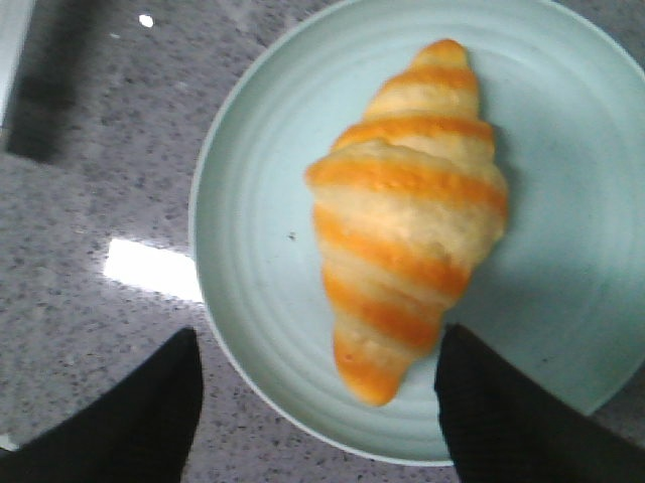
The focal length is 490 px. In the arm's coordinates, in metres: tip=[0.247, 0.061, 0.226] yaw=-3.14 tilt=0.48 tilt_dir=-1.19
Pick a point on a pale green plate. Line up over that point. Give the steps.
Pale green plate: at (556, 301)
Where the gripper would land: (365, 326)
Offset right in the image: about 0.079 m
Offset up in the image: about 0.007 m
Image right, in the arm's axes = (cos(yaw), sin(yaw)) = (cos(-3.14), sin(-3.14)) = (-1.000, -0.002)
Image up, in the arm's axes = (-sin(yaw), cos(yaw)) = (0.002, -1.000)
Move = offset right * image right + offset up * image up = 0.079 * (-1.000, -0.002) + 0.007 * (0.002, -1.000) = (-0.079, -0.007) m
Target = tip + move = (0.247, 0.061) + (-0.079, -0.007) = (0.168, 0.054) m
Distance to move = sqrt((-0.079)^2 + (-0.007)^2) = 0.079 m
Already lined up (within 0.02 m)? 0.079 >= 0.02, so no
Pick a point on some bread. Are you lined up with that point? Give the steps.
Bread: at (408, 186)
Where the gripper would land: (365, 326)
Offset right in the image: about 0.019 m
Offset up in the image: about 0.054 m
Image right, in the arm's axes = (cos(yaw), sin(yaw)) = (cos(-3.14), sin(-3.14)) = (-1.000, -0.002)
Image up, in the arm's axes = (-sin(yaw), cos(yaw)) = (0.002, -1.000)
Move = offset right * image right + offset up * image up = 0.019 * (-1.000, -0.002) + 0.054 * (0.002, -1.000) = (-0.019, -0.054) m
Target = tip + move = (0.247, 0.061) + (-0.019, -0.054) = (0.228, 0.007) m
Distance to move = sqrt((-0.019)^2 + (-0.054)^2) = 0.057 m
Lined up (within 0.02 m)? 0.057 >= 0.02, so no
